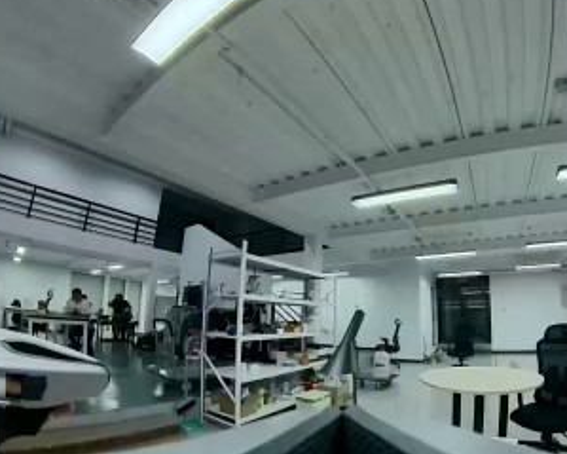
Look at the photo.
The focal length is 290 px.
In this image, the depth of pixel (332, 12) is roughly 1.42 m.
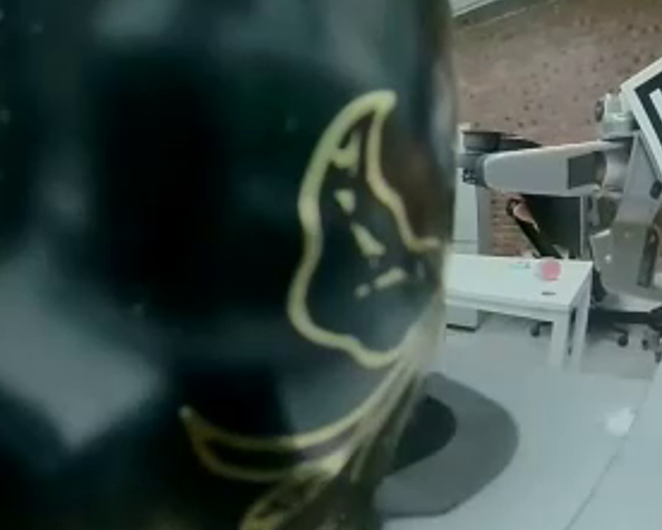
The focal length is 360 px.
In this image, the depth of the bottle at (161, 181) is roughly 0.08 m.
